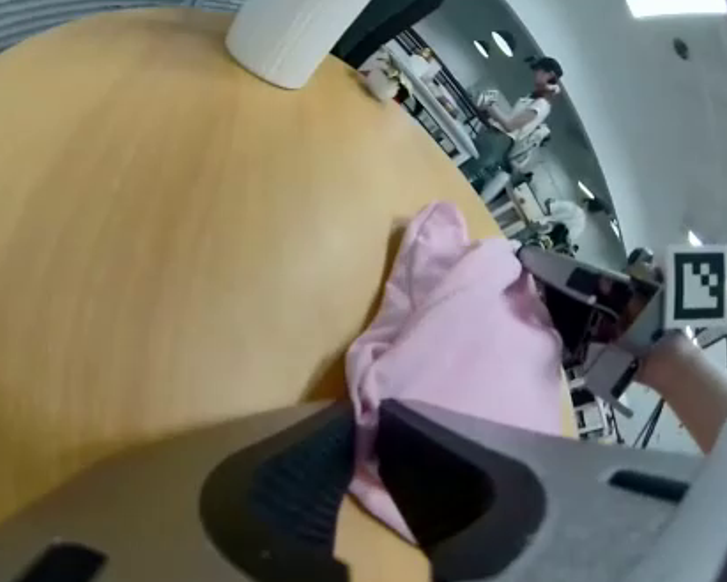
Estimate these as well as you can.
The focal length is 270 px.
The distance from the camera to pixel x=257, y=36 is 0.16 m.
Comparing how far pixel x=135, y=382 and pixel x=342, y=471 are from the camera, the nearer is pixel x=135, y=382.
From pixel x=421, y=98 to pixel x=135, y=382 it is 1.62 m.
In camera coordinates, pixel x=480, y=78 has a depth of 3.09 m.
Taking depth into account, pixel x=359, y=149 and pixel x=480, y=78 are 4.50 m apart.
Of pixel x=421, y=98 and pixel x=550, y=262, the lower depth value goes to pixel x=550, y=262.
